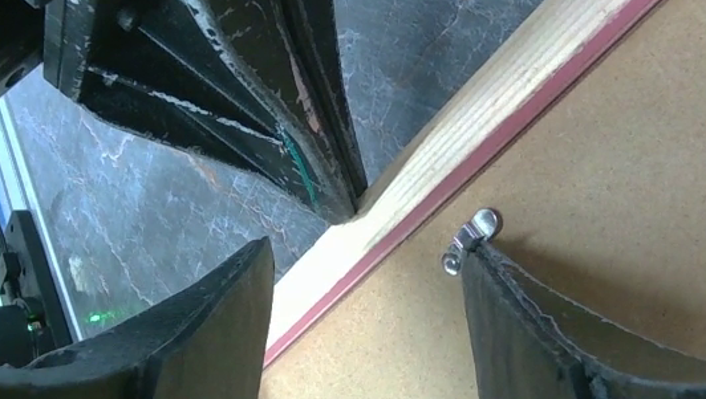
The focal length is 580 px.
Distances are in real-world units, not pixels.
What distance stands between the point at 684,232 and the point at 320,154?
0.278ft

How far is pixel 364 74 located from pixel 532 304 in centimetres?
11.8

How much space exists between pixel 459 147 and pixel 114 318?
25.7 cm

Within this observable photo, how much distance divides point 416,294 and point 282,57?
0.266ft

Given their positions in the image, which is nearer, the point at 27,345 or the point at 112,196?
the point at 112,196

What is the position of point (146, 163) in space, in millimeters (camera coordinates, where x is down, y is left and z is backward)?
(-19, 107, -302)

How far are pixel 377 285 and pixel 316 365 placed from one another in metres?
0.041

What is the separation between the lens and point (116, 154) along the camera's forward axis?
32.7 centimetres

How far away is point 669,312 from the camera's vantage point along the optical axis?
0.121 meters

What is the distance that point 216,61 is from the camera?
133mm

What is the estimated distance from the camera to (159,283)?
0.957 feet

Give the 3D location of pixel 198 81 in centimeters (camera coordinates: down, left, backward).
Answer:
(-2.9, 3.8, -14.1)

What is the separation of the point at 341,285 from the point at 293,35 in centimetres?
8.3

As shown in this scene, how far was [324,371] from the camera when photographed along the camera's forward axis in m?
0.194

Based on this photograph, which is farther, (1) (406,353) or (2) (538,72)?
(1) (406,353)

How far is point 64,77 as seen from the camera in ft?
0.454

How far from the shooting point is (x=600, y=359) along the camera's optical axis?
72mm

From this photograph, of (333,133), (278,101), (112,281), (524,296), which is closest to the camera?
(524,296)

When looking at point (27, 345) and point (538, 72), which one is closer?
point (538, 72)

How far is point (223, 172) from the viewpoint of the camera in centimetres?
25.3

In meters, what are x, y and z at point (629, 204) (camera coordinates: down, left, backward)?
(0.001, -0.062, -0.126)

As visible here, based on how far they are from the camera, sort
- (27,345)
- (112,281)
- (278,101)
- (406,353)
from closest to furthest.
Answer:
(278,101), (406,353), (112,281), (27,345)

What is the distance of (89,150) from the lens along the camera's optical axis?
0.352 meters
